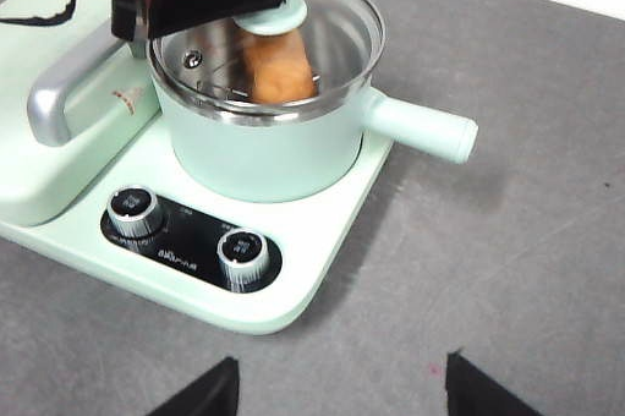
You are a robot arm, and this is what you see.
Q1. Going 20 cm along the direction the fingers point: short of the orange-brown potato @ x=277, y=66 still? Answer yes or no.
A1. Yes.

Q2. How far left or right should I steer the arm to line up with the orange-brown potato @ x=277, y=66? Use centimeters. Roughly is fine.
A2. 4 cm left.

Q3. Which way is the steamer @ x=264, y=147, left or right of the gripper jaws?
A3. Left.

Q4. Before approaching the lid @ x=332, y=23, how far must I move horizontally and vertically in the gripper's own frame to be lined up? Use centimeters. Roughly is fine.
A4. 1 cm left / 7 cm up.

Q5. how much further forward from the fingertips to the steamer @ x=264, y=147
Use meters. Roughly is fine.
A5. 0.25 m.

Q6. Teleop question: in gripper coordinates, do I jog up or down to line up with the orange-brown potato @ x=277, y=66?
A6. Up.

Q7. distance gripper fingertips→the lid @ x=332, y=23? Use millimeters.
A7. 337 mm.

